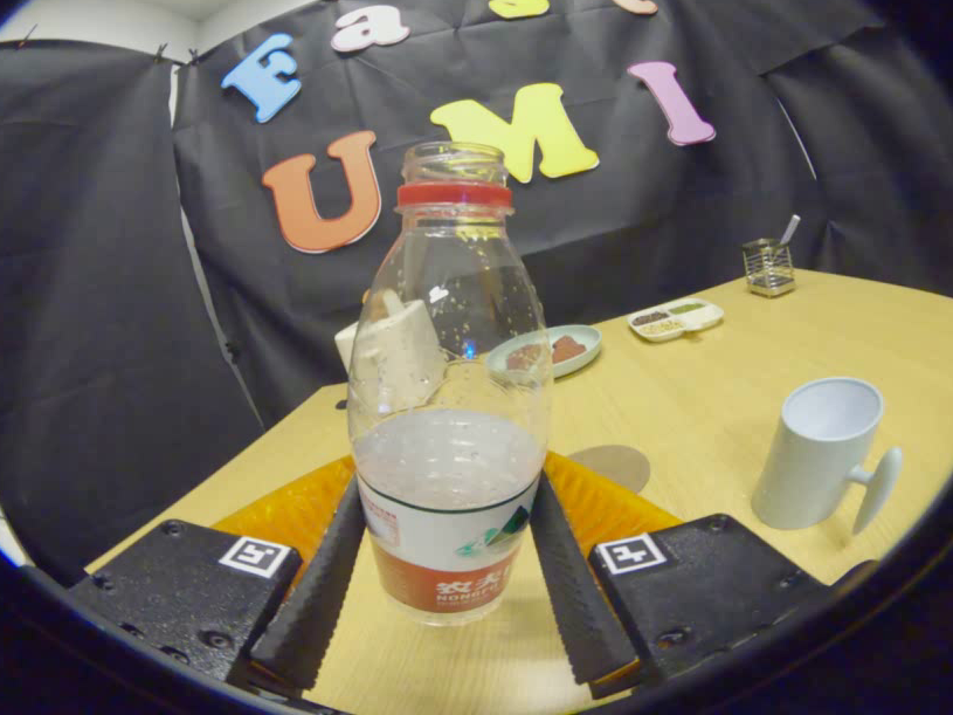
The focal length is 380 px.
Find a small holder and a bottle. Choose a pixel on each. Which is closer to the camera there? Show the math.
Small holder: at (768, 256), depth ≈ 51.5 cm
Bottle: at (451, 356), depth ≈ 9.8 cm
Comparison: 9.8 < 51.5
Answer: bottle
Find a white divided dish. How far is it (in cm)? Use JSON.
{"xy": [691, 313], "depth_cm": 57.3}
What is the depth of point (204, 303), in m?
0.875
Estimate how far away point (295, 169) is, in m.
0.862
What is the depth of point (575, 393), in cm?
45.4
